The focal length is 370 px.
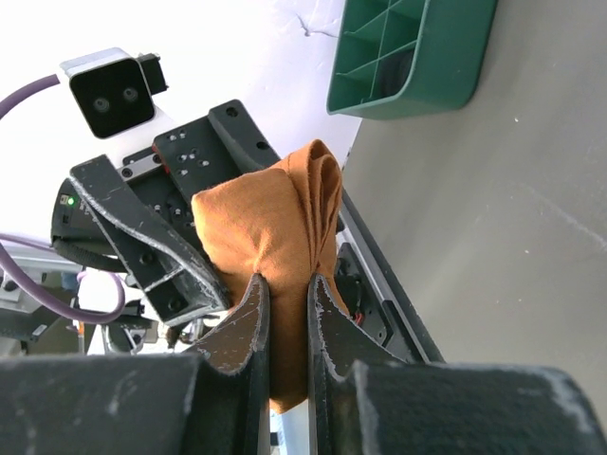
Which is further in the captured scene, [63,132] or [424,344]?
[63,132]

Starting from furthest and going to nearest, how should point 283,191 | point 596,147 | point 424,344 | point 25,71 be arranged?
point 25,71 > point 424,344 > point 596,147 > point 283,191

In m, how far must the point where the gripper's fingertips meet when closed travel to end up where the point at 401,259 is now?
0.353

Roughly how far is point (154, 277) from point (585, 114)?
1.048 ft

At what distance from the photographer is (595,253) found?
9.99 inches

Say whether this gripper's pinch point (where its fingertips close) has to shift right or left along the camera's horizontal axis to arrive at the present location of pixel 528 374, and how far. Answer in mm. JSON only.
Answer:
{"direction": "right", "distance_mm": 24}

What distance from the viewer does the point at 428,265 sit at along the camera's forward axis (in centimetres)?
42.3

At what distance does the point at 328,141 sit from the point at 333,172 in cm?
61.7

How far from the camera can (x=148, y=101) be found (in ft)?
0.763

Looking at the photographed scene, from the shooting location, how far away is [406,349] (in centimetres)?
43.2

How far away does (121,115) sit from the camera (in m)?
0.226

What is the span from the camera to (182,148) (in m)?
0.229

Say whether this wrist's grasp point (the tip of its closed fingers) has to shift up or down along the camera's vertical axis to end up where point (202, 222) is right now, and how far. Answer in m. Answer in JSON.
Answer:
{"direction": "up", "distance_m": 0.023}

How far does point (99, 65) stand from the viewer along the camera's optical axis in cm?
20.6

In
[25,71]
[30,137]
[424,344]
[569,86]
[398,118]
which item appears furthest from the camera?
[30,137]

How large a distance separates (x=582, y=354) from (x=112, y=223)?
0.314 m

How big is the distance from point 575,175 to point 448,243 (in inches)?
5.60

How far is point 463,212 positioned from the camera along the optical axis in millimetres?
381

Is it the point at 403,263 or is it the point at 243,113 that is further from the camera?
the point at 403,263

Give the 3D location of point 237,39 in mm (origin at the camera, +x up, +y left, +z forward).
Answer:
(319, 110, 614)

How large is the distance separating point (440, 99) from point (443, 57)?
42 mm

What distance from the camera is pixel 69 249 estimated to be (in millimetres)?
271

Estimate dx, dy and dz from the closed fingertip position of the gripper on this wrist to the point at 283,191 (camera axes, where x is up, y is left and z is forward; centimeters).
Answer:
(3.5, 0.4, -1.3)

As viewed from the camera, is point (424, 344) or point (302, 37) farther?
point (302, 37)

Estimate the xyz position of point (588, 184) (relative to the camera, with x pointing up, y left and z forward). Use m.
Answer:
(0.033, -0.205, 0.264)

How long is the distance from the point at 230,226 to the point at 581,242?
26.0cm

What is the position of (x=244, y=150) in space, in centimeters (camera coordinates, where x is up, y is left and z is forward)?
(4.7, 3.5, 21.9)
